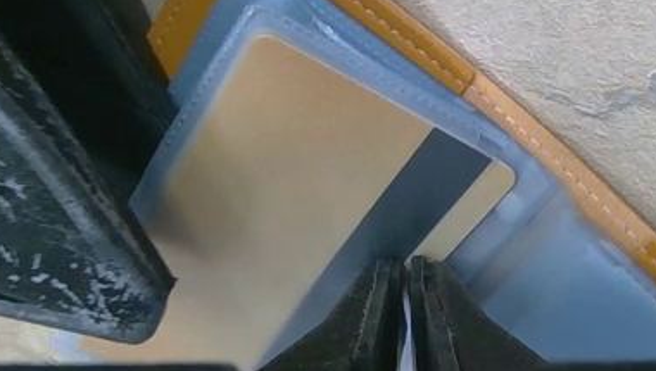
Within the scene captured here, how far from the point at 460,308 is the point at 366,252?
43 mm

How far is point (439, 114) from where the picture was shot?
0.137m

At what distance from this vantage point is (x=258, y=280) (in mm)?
164

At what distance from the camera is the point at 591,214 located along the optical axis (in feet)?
0.446

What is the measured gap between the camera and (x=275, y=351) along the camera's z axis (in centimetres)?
17.0

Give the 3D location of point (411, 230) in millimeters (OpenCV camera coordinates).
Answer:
(17, 8, 146)

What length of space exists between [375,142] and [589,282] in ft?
0.158

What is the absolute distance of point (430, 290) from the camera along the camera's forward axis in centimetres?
11.9

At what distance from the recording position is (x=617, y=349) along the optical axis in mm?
141

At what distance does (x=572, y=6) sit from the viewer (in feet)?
0.414

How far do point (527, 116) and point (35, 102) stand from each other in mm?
83

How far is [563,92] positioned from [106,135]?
0.090 metres

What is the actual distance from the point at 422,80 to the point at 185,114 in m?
0.048

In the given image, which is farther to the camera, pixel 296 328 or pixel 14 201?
pixel 296 328

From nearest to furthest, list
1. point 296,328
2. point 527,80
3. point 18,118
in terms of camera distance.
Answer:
1. point 18,118
2. point 527,80
3. point 296,328

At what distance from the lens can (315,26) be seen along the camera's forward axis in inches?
5.52

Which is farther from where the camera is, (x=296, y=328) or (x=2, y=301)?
(x=296, y=328)

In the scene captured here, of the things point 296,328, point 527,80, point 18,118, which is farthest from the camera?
point 296,328

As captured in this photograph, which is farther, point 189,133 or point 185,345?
point 185,345

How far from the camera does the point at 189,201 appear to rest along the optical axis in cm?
16.0

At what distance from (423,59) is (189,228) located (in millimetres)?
62

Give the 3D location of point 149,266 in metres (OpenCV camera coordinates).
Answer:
(-0.029, 0.013, 0.129)

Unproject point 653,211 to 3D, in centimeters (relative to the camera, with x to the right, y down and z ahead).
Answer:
(6.0, 0.5, 13.3)
